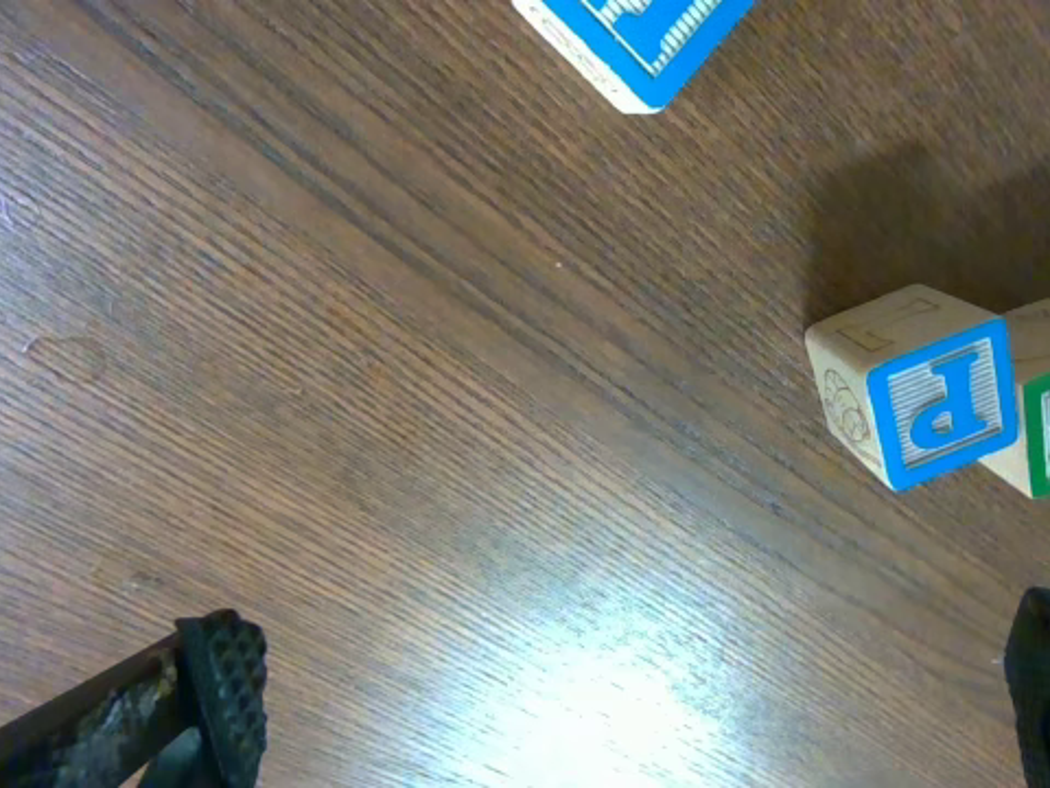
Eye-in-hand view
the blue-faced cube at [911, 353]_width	40 mm
